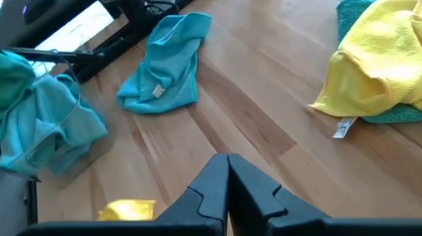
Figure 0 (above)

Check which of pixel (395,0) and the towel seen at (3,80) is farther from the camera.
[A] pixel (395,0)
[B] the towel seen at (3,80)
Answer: B
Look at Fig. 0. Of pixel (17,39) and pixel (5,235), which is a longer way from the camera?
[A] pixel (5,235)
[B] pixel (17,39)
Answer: A
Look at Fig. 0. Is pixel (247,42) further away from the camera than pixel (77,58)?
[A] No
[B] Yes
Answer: A
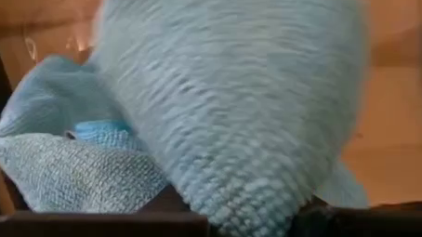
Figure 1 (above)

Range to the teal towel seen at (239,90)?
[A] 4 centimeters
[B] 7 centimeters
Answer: B
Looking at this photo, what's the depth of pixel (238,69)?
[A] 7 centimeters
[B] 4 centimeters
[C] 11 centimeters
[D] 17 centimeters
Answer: A
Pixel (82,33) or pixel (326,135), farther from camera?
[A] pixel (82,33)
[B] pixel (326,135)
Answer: A
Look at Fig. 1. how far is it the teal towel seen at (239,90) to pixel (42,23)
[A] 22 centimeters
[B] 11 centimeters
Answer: A
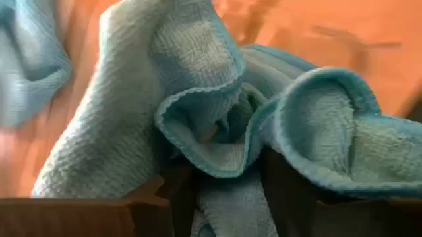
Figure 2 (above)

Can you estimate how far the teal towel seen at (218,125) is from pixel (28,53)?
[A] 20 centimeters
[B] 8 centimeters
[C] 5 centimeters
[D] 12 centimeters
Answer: D
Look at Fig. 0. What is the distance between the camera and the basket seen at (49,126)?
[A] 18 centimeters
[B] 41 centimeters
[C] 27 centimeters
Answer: B
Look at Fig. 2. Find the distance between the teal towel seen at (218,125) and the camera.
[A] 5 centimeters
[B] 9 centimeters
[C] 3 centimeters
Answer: B
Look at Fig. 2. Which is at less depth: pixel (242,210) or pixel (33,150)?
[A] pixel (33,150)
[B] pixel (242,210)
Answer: B
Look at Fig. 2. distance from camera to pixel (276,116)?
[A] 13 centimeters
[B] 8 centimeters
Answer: B
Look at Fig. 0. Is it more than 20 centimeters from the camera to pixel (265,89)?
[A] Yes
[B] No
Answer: A
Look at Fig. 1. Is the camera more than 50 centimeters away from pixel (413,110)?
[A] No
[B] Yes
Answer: A
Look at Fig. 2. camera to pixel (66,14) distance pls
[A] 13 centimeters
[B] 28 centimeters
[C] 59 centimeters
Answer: A
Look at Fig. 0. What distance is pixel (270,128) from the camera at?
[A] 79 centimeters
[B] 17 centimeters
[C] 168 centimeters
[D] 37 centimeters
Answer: D
